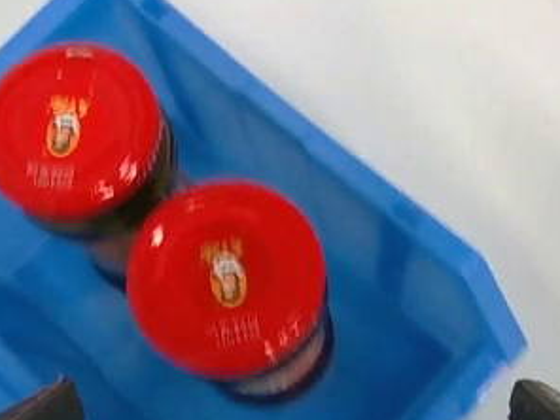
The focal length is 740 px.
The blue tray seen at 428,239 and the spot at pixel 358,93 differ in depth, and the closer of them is the blue tray seen at 428,239.
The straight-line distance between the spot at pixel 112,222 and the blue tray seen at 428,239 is 11.5 centimetres.
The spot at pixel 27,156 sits 26.4 centimetres from the camera.
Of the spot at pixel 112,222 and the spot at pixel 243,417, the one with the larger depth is the spot at pixel 243,417.
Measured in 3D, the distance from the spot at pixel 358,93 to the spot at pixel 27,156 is 20.4 centimetres.
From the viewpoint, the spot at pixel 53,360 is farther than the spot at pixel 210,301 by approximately 7.1 centimetres.
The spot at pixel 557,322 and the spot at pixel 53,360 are 23.9 centimetres apart.
